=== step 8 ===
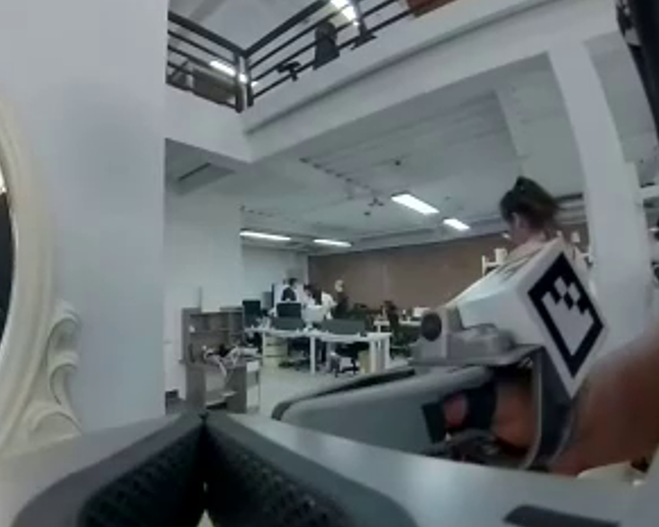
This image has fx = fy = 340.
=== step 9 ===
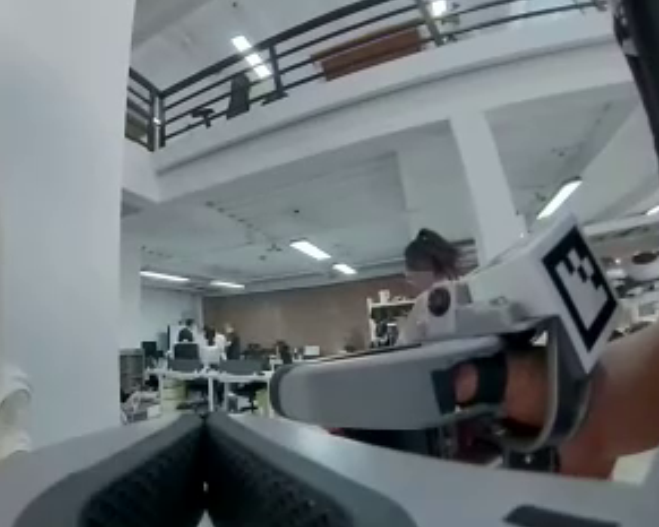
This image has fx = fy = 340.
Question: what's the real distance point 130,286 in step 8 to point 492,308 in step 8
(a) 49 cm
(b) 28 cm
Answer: a

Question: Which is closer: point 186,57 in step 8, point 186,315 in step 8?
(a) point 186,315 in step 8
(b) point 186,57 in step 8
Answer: b

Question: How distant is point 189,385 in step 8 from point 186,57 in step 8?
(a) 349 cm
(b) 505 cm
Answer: a

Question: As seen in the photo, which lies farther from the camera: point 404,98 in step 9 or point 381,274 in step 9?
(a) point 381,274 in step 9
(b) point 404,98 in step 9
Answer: a

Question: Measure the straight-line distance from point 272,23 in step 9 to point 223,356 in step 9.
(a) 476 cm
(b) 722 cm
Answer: a

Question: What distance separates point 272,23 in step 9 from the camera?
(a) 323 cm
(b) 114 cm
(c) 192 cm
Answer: a

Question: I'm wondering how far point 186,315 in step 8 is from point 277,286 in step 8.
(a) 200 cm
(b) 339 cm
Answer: a

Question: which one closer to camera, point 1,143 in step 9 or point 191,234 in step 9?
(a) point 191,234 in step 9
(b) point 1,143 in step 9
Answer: b

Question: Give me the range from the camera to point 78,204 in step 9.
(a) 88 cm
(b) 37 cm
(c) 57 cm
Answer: b

